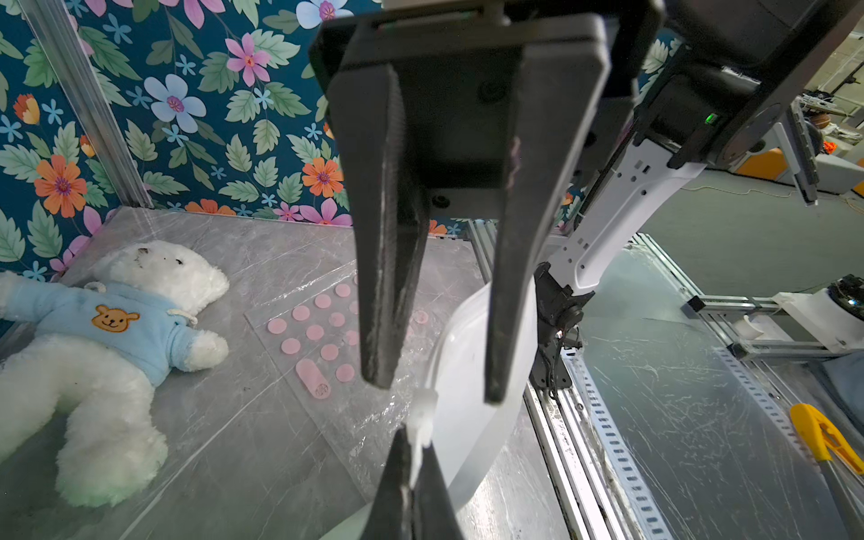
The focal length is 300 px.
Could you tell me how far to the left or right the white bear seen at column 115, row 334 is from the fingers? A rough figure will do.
left: 33 cm
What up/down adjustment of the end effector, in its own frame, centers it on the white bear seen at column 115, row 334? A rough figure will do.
down: 12 cm
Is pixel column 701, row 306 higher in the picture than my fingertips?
yes
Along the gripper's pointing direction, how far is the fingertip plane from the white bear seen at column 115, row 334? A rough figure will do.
about 20 cm
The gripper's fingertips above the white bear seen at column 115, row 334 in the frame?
no
